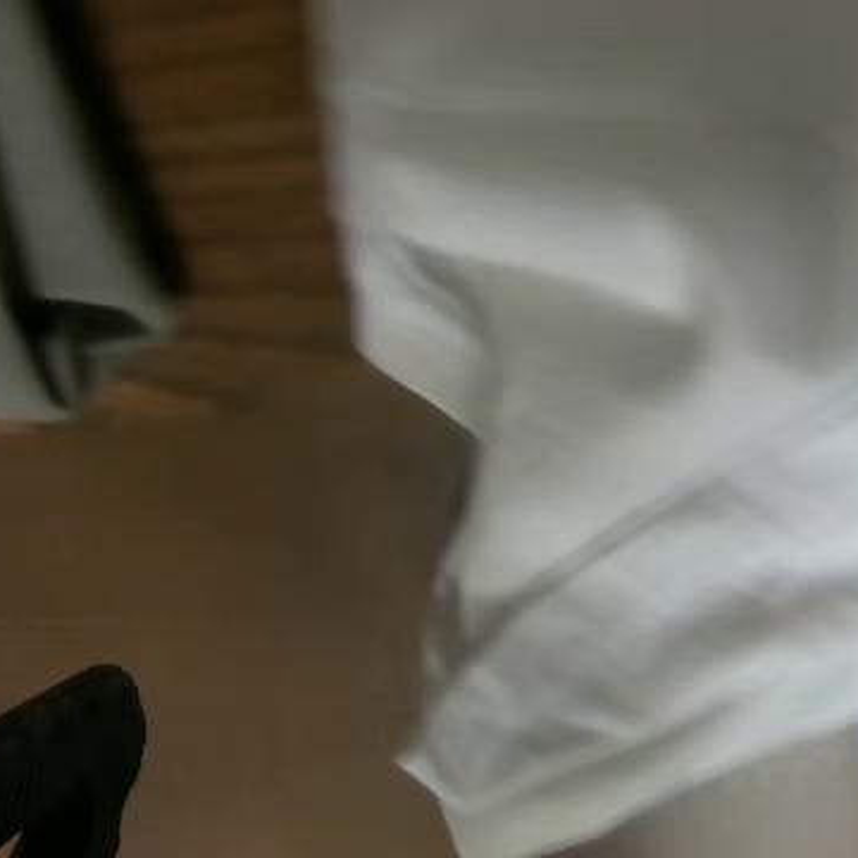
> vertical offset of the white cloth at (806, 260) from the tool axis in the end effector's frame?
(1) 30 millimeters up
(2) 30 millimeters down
1
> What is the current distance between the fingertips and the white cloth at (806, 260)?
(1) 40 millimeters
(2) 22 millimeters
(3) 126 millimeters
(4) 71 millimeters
3
